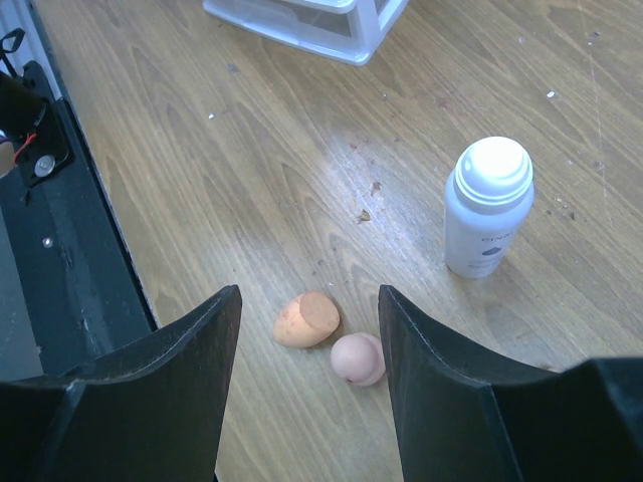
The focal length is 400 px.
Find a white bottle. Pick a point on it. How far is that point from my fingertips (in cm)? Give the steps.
Where the fingertips would meet: at (308, 295), depth ≈ 14.9 cm
White bottle: at (489, 185), depth ≈ 17.2 cm
Ahead = object depth - fingertip depth = 17.2 - 14.9 = 2.3 cm
Right of the fingertips ≈ 7.8 cm
Down from the fingertips ≈ -4.5 cm
Straight-line distance = sqrt(ahead^2 + right^2 + down^2) = sqrt(2.3^2 + 7.8^2 + (-4.5)^2) = 9.3 cm
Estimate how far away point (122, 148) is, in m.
0.453
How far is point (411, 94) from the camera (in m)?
0.367
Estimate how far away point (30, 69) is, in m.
0.535
